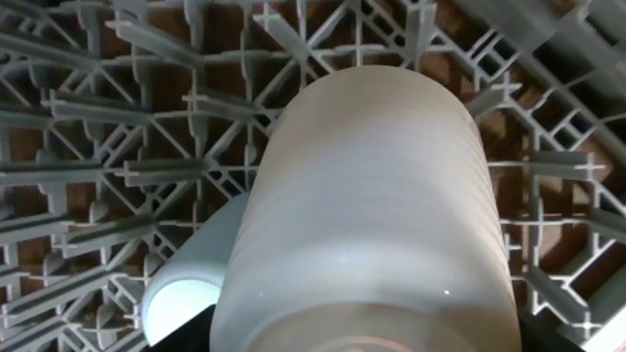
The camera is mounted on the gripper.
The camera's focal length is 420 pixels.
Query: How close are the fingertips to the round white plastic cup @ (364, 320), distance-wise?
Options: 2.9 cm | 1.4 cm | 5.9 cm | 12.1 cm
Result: 2.9 cm
